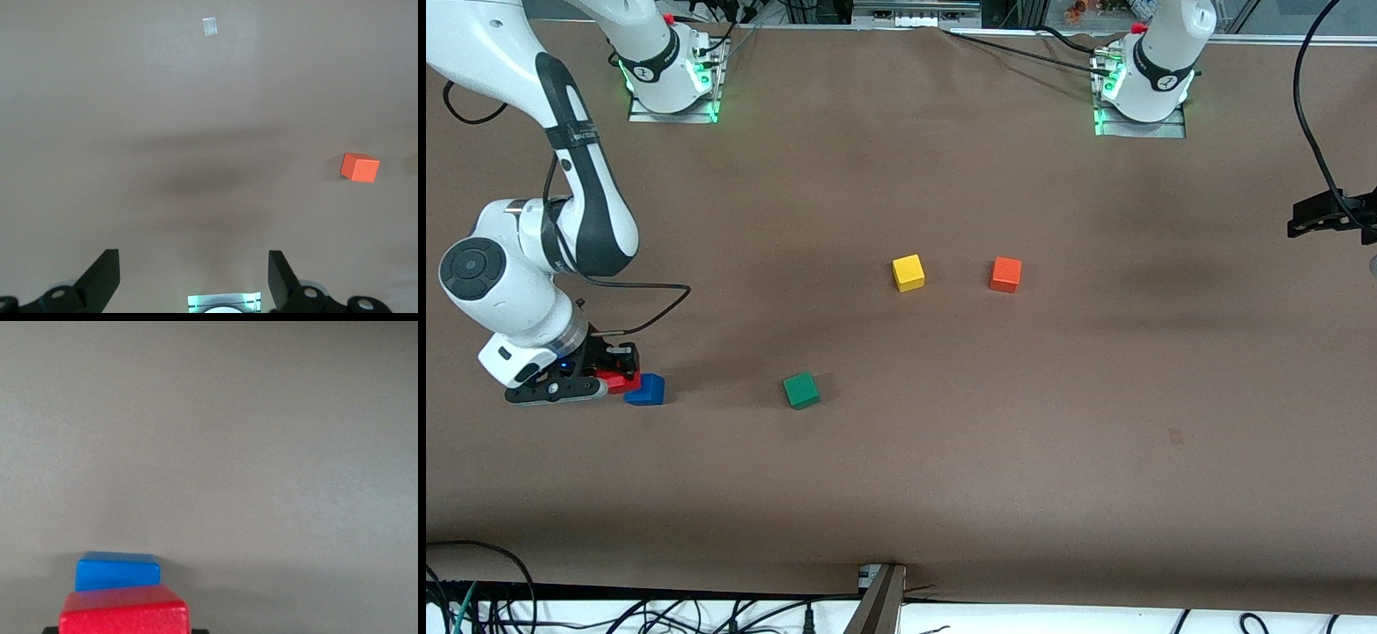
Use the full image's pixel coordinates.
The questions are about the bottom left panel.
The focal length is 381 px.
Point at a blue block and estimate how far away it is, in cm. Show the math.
Location: (119, 570)
Opposite edges: (75, 571), (160, 571)
Apparent size = 160 - 75 = 85 px
Real size ≈ 4.8 cm
Distance = focal length * real size / apparent size = 381 * 4.8 / 85 = 21.5 cm
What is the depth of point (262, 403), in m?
0.28
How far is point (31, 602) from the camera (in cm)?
26.8
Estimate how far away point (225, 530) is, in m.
0.28
